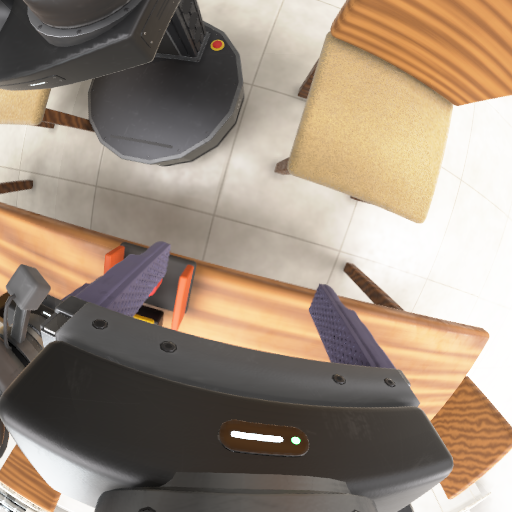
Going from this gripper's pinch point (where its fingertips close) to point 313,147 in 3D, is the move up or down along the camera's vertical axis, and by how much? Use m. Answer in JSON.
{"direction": "up", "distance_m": 0.273}

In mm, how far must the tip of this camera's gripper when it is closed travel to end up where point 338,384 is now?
124

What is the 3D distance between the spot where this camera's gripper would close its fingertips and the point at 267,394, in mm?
129

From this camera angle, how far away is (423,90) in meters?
0.510

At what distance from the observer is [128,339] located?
0.060 meters

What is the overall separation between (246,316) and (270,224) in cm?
76.7

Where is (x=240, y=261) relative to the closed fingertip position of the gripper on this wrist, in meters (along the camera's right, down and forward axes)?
(-0.061, 0.008, 0.983)

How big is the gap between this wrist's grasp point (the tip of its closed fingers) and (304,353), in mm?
297

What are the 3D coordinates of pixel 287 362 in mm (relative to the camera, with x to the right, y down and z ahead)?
(9, 32, 72)

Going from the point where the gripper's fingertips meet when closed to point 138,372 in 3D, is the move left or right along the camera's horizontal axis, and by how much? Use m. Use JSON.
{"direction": "left", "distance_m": 0.017}

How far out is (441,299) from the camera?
128.5cm

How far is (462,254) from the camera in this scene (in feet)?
3.945

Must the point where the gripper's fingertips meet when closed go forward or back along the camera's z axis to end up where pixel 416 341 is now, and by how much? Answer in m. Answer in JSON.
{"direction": "forward", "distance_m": 0.246}

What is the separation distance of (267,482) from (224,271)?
362 mm

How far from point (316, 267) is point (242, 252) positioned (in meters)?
0.353

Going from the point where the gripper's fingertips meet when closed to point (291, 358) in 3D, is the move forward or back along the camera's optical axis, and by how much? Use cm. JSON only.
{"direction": "back", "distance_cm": 11.0}

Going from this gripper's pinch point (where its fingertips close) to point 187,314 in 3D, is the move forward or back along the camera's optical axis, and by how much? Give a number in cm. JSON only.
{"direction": "forward", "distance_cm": 20.6}

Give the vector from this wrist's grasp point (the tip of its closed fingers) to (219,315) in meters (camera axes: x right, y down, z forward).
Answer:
(-0.047, 0.076, 0.208)

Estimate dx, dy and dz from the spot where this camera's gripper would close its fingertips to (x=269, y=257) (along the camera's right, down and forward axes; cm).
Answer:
(7.1, -1.0, 98.2)

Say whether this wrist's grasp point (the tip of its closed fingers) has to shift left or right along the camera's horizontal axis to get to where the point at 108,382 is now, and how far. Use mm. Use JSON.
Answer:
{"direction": "left", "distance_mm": 22}
